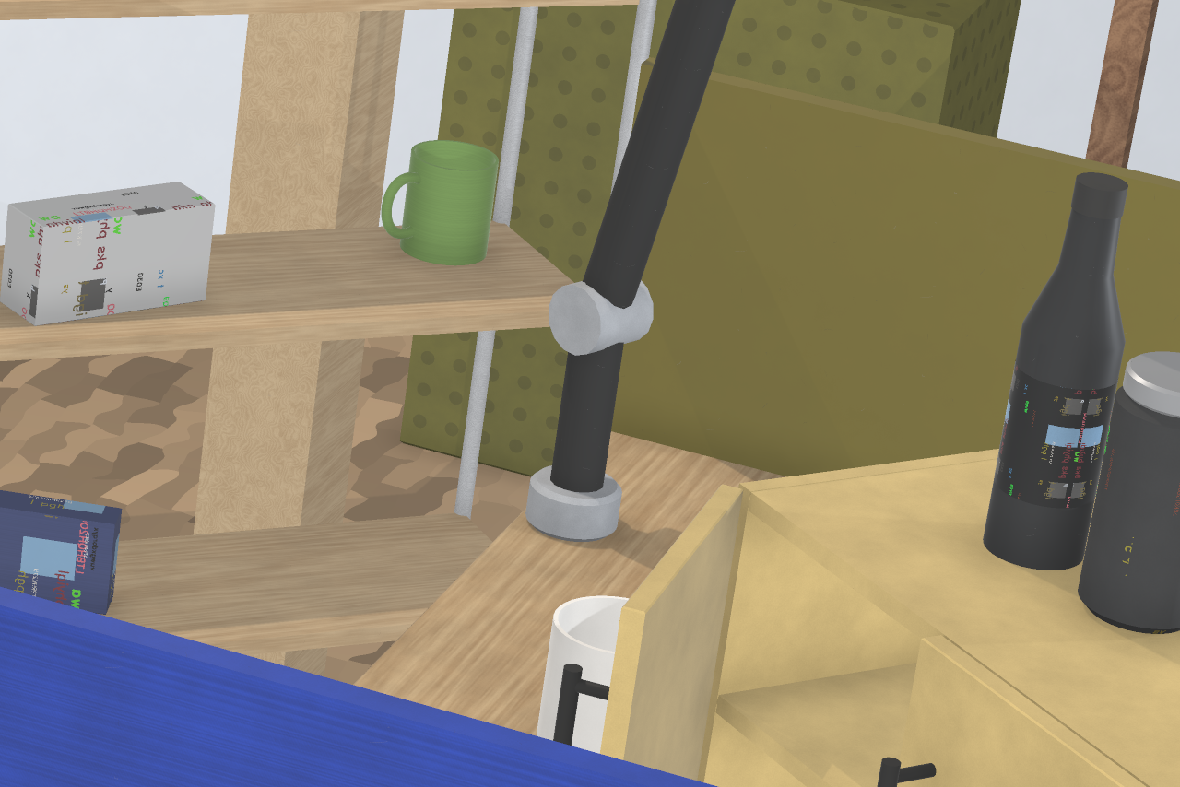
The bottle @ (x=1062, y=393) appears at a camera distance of 2.48 m.
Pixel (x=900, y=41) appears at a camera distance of 4.84 m.
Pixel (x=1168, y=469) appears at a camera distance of 2.41 m.
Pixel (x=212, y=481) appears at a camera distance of 4.40 m.
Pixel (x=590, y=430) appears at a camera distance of 3.14 m.
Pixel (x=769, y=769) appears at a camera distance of 2.67 m.
